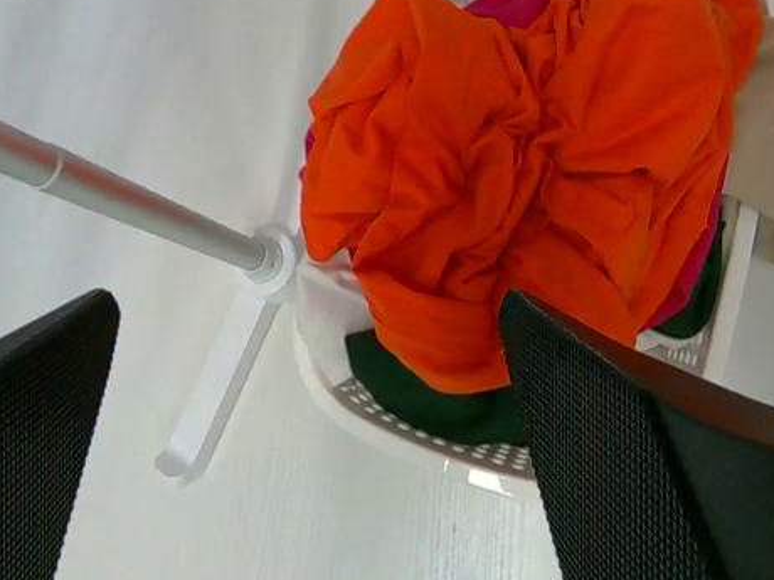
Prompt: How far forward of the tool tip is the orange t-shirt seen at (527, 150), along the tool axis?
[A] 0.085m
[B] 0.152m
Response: B

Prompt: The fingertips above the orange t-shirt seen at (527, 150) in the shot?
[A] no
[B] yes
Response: A

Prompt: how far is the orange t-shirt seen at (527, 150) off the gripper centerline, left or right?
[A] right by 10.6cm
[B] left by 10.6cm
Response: A

